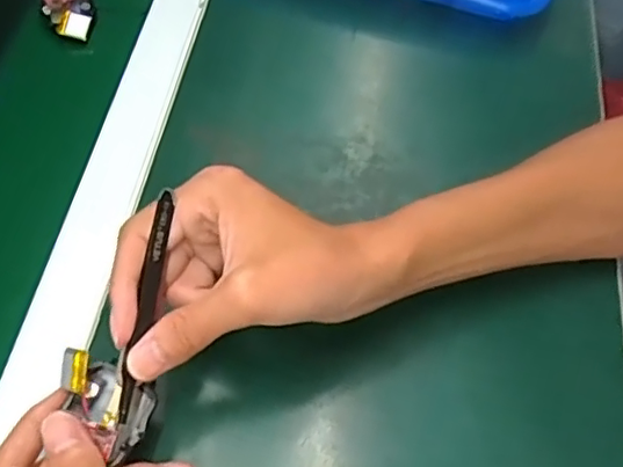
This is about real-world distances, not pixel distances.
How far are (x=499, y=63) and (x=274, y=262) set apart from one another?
29.8 cm

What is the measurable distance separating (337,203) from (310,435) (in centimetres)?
14.8

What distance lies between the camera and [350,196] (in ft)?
1.398

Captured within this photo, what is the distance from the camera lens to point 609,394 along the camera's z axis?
0.357 metres

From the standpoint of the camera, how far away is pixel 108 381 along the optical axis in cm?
32.0

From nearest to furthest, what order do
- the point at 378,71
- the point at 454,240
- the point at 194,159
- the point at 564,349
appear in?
1. the point at 454,240
2. the point at 564,349
3. the point at 194,159
4. the point at 378,71

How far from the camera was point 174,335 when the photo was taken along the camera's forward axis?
29.9 centimetres

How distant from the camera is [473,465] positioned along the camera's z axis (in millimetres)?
342

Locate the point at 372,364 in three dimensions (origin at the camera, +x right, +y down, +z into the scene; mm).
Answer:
(34, 72, 365)

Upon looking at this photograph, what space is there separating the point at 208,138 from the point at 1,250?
11.20 inches

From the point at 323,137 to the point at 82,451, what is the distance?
0.829 feet

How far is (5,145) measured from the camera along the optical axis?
1.834 ft

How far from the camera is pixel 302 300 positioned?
29.7 cm

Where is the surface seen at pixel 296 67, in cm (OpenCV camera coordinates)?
(-1.1, -12.3, 49.8)

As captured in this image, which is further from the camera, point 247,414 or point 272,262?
point 247,414

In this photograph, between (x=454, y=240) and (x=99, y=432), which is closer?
(x=99, y=432)

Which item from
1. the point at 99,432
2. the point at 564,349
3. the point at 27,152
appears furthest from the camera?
the point at 27,152

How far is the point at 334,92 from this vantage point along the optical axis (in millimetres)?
477

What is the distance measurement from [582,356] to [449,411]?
83mm

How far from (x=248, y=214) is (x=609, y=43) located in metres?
0.671

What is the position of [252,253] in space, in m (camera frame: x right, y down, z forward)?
(-0.027, 0.009, 0.304)

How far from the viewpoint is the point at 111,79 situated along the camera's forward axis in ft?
1.710
